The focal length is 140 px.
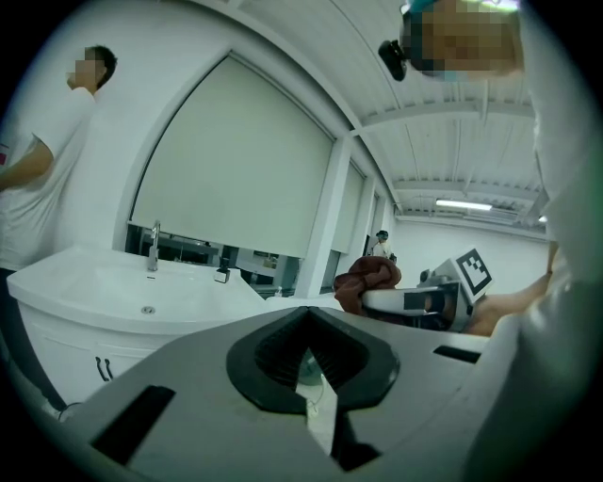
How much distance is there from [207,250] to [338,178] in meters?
1.672

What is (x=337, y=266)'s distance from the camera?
7.550ft

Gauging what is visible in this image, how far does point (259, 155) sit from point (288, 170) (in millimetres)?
315

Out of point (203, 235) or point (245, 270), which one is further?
point (245, 270)

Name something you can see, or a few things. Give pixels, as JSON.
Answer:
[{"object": "sink cabinet", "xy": [105, 302]}]

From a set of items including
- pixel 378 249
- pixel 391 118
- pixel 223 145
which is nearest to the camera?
pixel 223 145

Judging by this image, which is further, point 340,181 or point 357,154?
point 357,154

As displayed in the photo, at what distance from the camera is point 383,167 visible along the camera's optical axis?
6.925ft

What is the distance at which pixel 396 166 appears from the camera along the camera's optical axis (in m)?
2.102

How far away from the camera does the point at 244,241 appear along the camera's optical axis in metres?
1.076

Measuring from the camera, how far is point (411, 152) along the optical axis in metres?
1.686

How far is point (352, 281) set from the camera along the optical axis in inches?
7.75

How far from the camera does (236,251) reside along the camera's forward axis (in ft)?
3.598

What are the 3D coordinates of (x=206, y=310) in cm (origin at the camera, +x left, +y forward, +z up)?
(40.1, 48.8, -29.3)

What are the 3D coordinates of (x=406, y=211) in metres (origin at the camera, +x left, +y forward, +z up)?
(-2.792, 3.335, 0.773)

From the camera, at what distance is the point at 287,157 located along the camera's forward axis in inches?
48.71

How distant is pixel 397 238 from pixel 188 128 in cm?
433.8

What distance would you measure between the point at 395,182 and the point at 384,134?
4.121 ft
